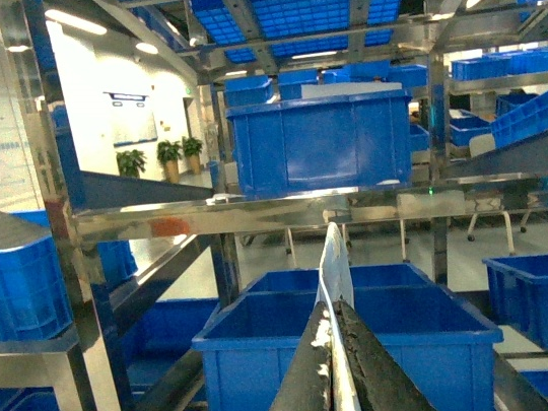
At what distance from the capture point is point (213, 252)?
1.340 m

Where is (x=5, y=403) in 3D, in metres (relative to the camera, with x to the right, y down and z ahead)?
(-0.695, 0.515, 1.061)

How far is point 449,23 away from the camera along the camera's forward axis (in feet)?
2.966

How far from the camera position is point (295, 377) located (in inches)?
2.79

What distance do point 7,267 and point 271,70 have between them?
78.3cm

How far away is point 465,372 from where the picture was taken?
1.879 ft

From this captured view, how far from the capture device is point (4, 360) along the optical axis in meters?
0.614

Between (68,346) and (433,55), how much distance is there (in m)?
1.052

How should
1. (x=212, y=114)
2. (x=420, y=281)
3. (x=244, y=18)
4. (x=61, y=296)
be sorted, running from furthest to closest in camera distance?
(x=212, y=114), (x=420, y=281), (x=244, y=18), (x=61, y=296)

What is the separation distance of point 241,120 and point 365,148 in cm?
24.2

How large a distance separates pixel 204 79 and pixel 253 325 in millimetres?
683

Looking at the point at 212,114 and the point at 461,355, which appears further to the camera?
the point at 212,114

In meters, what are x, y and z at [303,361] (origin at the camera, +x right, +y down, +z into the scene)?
(0.006, 0.029, 0.074)

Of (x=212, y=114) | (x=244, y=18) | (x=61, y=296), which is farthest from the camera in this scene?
(x=212, y=114)

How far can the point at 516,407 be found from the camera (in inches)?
26.34

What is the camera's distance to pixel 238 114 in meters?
0.780

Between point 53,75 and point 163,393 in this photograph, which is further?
point 163,393

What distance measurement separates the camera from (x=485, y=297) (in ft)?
3.901

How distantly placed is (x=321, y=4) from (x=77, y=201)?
0.591 meters

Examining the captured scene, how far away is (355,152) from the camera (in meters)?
0.756

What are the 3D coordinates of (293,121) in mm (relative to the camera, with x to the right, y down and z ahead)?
(38, -158, 773)
